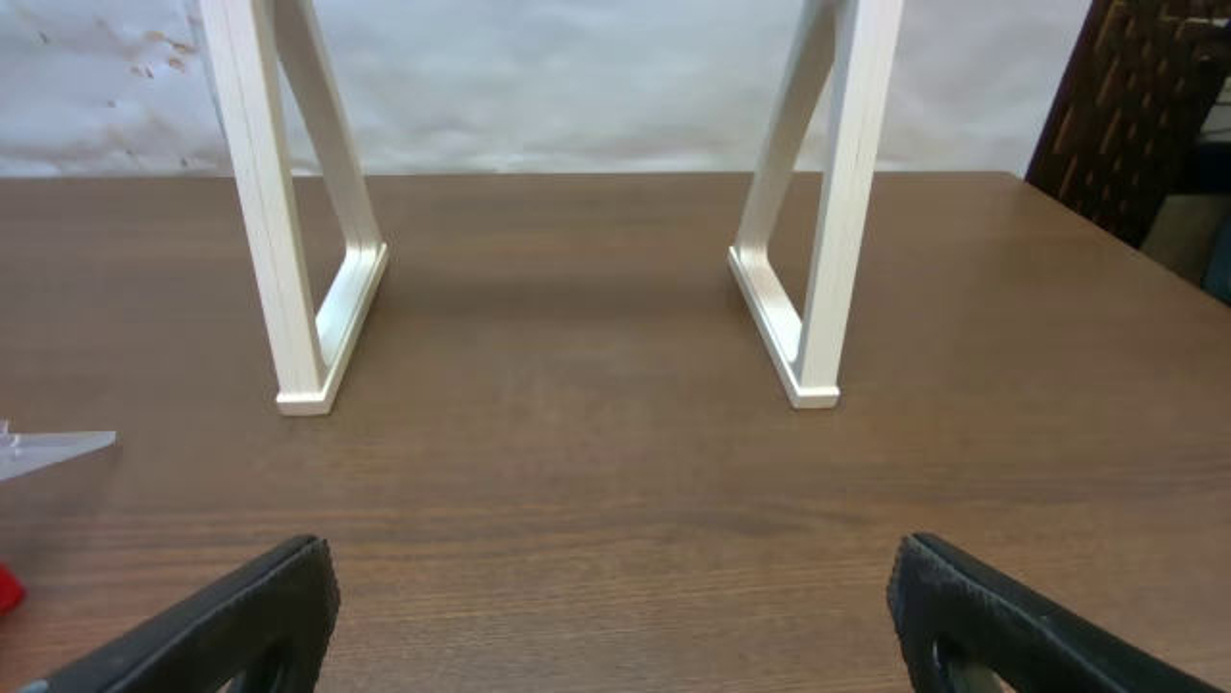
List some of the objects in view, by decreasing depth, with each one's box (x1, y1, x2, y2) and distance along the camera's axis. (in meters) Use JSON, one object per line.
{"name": "dark brown woven basket", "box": [1027, 0, 1231, 246], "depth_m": 0.663}
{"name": "white frame stand", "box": [729, 0, 902, 408], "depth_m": 0.288}
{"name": "white frame stand", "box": [202, 0, 387, 416], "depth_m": 0.266}

